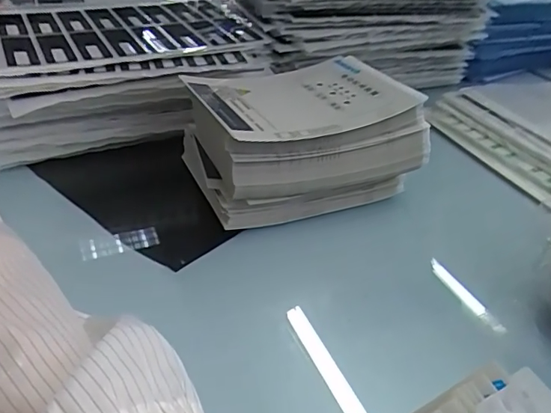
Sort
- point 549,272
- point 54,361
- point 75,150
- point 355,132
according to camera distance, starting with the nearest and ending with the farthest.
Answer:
point 54,361 → point 549,272 → point 355,132 → point 75,150

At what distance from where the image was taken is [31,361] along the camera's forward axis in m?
0.24

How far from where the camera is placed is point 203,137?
50.2 centimetres

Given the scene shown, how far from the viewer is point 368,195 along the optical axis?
18.20 inches

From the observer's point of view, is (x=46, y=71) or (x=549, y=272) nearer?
(x=549, y=272)

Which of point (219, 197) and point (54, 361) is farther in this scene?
point (219, 197)

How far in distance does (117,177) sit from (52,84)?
0.13 metres

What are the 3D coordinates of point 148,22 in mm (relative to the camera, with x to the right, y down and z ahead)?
(-151, -218, 588)

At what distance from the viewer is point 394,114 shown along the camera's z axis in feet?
1.38

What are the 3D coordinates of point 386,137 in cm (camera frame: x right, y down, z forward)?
(9.5, -5.9, 42.3)

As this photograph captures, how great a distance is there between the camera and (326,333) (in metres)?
0.50

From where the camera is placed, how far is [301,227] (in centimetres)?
44.3

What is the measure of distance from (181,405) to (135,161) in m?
0.36

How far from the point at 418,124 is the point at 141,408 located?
32.9 cm

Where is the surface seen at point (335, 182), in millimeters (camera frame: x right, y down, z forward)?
(51, -20, 423)

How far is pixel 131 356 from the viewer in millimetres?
237

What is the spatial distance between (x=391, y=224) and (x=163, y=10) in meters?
0.39

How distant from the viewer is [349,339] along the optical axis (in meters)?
0.50

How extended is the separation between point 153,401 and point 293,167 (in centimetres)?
22.6

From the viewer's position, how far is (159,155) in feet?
1.78

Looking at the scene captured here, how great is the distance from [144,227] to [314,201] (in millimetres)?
234

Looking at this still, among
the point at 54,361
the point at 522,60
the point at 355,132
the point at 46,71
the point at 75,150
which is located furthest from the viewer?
the point at 522,60

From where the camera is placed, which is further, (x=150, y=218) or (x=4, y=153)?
(x=150, y=218)
